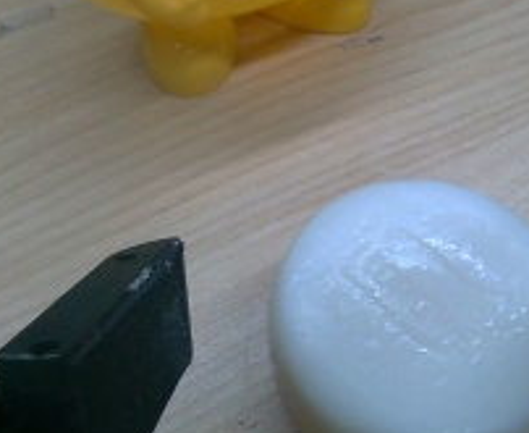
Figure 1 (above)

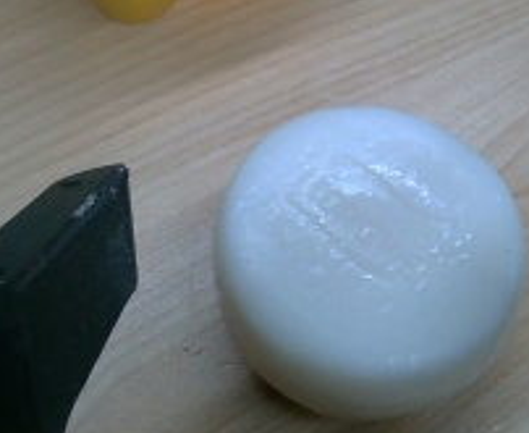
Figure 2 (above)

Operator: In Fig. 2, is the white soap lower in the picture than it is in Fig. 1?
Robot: no
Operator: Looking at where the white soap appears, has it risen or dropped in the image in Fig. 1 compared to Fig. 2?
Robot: dropped
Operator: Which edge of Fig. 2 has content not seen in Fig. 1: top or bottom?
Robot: bottom
